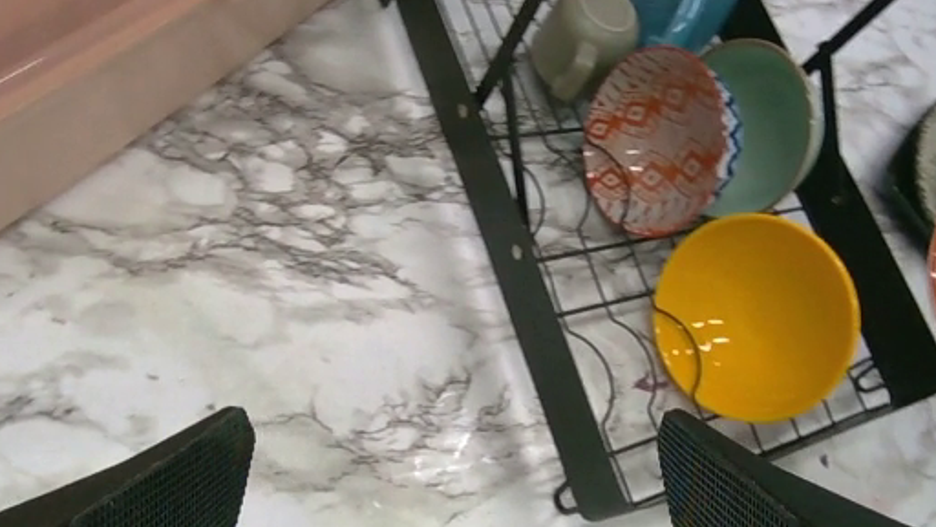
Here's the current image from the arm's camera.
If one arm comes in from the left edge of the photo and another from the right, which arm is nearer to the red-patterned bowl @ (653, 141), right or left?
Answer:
Right
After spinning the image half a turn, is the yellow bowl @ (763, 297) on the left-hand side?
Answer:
Yes
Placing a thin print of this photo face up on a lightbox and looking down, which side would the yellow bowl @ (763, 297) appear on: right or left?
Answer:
Right
